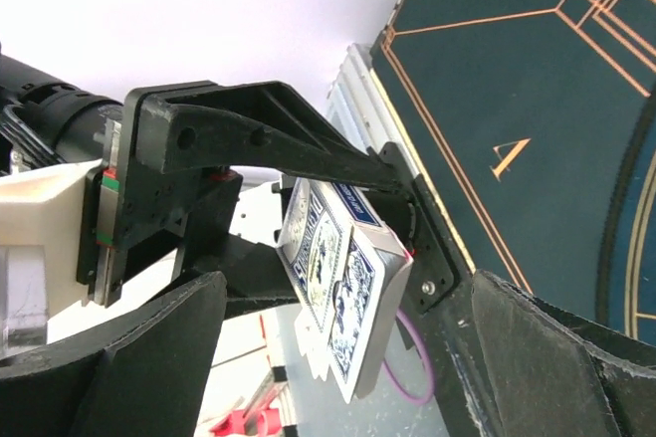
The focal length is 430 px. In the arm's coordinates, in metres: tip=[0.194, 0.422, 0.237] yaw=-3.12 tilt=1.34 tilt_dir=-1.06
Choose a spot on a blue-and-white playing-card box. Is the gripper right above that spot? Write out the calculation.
Blue-and-white playing-card box: pixel (345, 257)
Where the gripper would land: (343, 302)
Offset right in the image ≈ -0.017 m
Offset up in the image ≈ 0.018 m
Image right, in the arm's axes = (cos(yaw), sin(yaw)) = (cos(-3.12), sin(-3.12)) = (-1.000, -0.022)
Image up, in the arm's axes = (-sin(yaw), cos(yaw)) = (0.022, -1.000)
Move = offset right × image right + offset up × image up = -0.017 × (-1.000, -0.022) + 0.018 × (0.022, -1.000) = (0.017, -0.018) m
Target = tip + move = (0.194, 0.422) + (0.017, -0.018) = (0.211, 0.404) m
Length of the move = √(0.017² + (-0.018)²) = 0.025 m
Lined up (within 0.02 m)? 0.025 ≥ 0.02, so no
